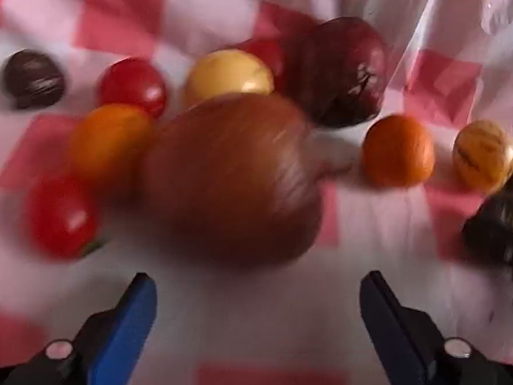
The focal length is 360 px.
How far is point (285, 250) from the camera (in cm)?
11.6
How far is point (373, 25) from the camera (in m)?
0.199
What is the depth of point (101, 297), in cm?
12.1
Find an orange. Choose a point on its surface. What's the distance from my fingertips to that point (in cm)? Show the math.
Where the fingertips would meet: at (259, 282), depth ≈ 13.1 cm
Orange: at (397, 154), depth ≈ 16.6 cm
Ahead = object depth − fingertip depth = 16.6 − 13.1 = 3.5 cm
Right of the fingertips ≈ 6.8 cm
Down from the fingertips ≈ -5.2 cm
Distance = √(ahead² + right² + down²) = √(3.5² + 6.8² + (-5.2)²) = 9.2 cm
